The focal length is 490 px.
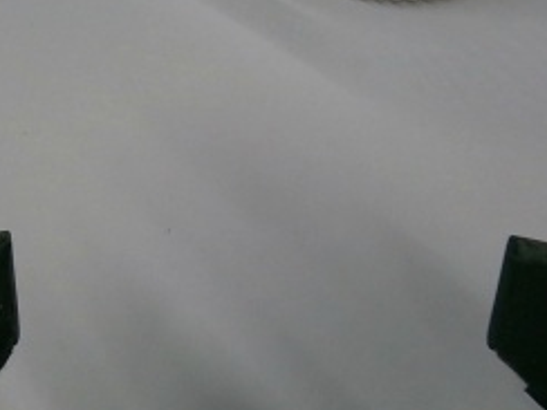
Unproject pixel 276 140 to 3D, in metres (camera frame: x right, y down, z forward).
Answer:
(0.001, -0.025, 0.188)

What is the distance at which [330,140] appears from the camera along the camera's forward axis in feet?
0.617

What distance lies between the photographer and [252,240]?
0.536ft

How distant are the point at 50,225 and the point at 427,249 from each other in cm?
12.8

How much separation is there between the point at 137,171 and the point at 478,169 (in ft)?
0.399

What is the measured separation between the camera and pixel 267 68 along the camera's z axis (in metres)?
0.209

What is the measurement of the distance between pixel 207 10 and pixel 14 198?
0.126 metres

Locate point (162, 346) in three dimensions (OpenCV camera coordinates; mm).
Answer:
(-33, 42, 143)

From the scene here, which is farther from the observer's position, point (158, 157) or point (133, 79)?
point (133, 79)

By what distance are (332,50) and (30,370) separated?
0.170 meters

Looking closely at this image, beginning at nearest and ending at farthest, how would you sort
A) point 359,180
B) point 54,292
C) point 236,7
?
point 54,292, point 359,180, point 236,7

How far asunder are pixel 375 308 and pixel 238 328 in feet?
0.136

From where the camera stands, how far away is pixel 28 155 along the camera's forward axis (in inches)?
7.13

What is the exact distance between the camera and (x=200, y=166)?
180 mm

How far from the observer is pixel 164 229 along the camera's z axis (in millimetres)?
165

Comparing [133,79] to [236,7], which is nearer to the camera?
[133,79]

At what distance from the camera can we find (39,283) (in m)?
0.152

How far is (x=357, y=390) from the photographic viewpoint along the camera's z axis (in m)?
0.138

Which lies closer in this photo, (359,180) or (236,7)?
(359,180)

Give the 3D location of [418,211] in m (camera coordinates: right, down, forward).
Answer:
(0.047, 0.002, 0.171)

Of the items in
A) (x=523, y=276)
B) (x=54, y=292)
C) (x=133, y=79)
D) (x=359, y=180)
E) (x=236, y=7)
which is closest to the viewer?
(x=523, y=276)

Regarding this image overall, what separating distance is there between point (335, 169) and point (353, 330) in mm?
60

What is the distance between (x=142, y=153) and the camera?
0.183 metres
